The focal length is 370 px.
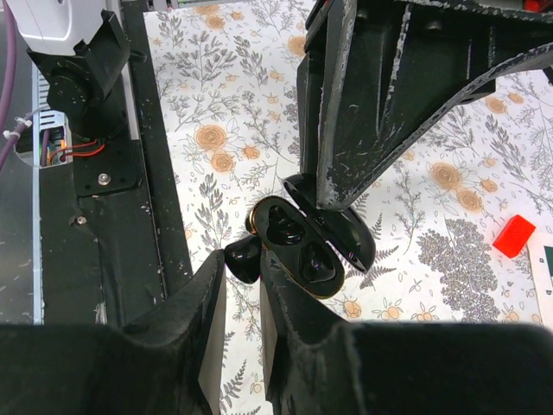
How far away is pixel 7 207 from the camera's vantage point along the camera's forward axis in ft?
1.30

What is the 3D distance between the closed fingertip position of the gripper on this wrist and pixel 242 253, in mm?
6

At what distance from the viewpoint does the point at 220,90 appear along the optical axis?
51.4cm

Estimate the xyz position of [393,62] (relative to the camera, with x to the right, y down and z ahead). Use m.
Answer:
(0.043, -0.054, 0.143)

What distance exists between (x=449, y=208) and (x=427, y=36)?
0.37 meters

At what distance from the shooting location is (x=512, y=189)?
1.634 feet

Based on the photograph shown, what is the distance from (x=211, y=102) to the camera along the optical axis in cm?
50.1

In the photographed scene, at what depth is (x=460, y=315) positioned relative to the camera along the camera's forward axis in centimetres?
41.2

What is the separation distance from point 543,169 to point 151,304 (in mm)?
521

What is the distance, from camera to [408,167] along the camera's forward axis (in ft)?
1.62

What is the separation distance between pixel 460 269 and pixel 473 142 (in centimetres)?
19.0

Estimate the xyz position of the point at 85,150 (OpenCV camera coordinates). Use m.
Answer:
(-0.232, -0.070, 0.432)

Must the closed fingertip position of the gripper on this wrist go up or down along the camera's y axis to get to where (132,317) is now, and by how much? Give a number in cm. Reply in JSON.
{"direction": "down", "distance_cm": 9.1}

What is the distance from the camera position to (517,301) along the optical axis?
429 millimetres

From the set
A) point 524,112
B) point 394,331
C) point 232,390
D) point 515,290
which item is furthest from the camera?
point 524,112

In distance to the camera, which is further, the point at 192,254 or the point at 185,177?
the point at 185,177

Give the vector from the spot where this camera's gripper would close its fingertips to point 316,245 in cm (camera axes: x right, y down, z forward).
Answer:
(3.1, -0.4, 1.5)

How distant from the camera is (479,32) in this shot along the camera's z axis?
0.14 meters

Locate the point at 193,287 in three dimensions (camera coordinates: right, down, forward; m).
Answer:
(-0.023, 0.022, 0.101)

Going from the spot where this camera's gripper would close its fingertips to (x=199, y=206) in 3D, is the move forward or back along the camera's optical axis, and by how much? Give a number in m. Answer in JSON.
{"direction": "forward", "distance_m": 0.282}

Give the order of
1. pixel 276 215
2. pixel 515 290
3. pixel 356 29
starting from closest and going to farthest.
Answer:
pixel 356 29 < pixel 276 215 < pixel 515 290

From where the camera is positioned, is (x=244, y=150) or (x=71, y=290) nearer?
(x=71, y=290)

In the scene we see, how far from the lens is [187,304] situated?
0.09m

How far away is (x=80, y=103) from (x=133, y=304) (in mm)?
211

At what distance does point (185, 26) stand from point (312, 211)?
51.5 cm

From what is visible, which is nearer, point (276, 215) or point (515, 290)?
point (276, 215)

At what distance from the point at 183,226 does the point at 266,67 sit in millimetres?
273
